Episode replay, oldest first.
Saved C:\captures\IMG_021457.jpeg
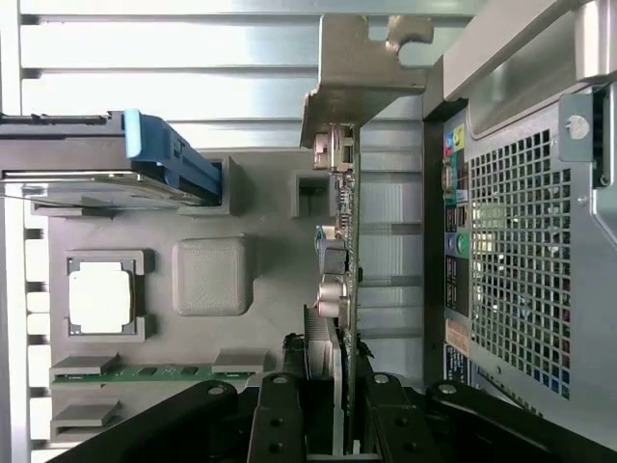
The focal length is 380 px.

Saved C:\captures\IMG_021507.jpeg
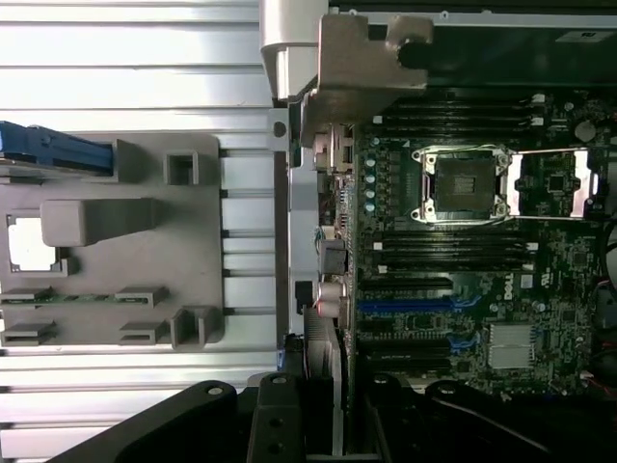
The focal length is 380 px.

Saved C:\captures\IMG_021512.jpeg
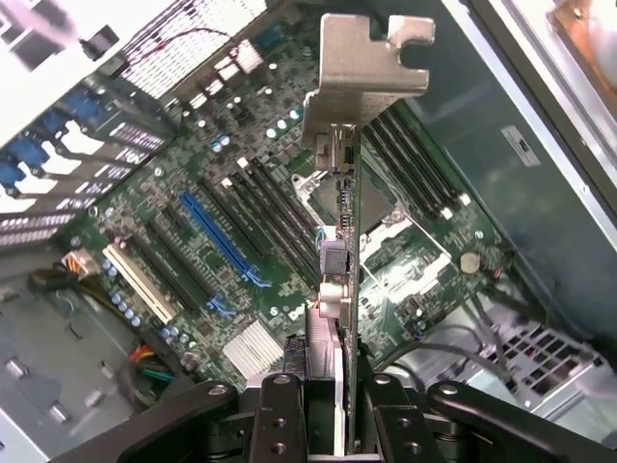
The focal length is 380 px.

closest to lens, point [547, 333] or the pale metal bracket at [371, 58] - the pale metal bracket at [371, 58]
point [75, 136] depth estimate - 23.1 centimeters
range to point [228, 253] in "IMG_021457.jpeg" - 14.1 centimeters
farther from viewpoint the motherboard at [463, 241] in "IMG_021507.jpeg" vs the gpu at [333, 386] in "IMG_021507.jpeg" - the motherboard
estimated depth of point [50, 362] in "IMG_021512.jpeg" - 25.8 centimeters
